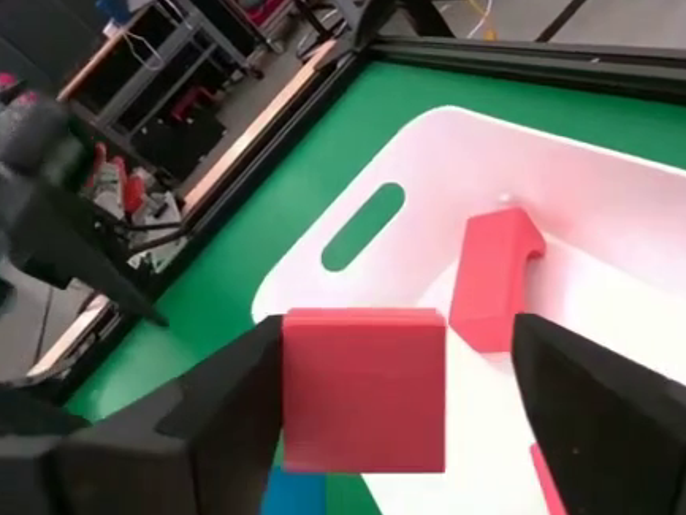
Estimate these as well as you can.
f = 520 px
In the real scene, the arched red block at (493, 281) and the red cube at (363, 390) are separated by 14 cm, point to point.
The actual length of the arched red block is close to 7 cm.
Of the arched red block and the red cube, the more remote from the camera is the arched red block.
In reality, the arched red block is 3 cm wide.
